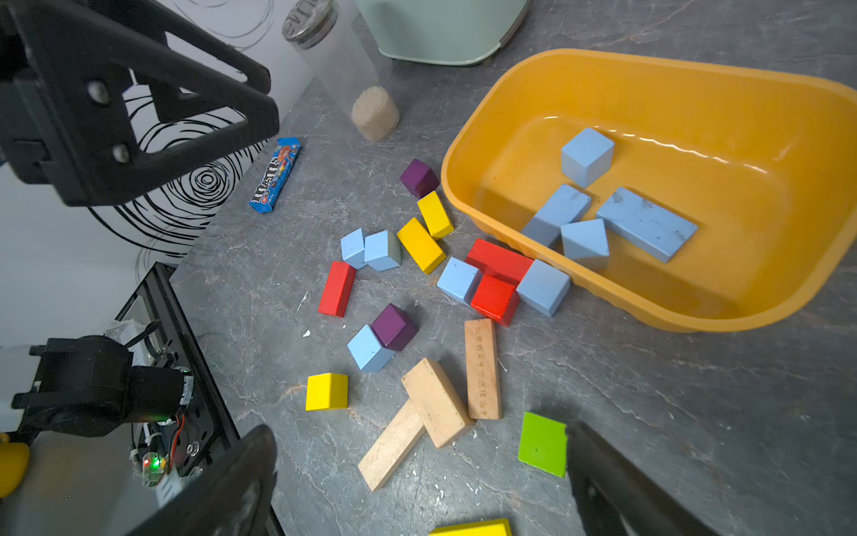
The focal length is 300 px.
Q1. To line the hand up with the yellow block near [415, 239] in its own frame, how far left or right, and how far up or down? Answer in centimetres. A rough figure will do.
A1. Left: 1 centimetre, down: 3 centimetres

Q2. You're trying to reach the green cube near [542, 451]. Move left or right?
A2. Right

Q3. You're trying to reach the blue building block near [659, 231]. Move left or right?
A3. Right

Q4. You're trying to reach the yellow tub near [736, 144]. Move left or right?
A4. Right

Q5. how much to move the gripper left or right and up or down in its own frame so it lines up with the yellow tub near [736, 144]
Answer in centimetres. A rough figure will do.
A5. Right: 23 centimetres, then up: 6 centimetres

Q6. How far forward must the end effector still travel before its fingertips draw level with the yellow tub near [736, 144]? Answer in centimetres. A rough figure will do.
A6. 18 centimetres

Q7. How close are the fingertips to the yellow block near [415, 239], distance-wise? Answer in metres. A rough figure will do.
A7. 0.25 metres

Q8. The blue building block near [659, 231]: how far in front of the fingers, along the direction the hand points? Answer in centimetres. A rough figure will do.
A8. 15 centimetres

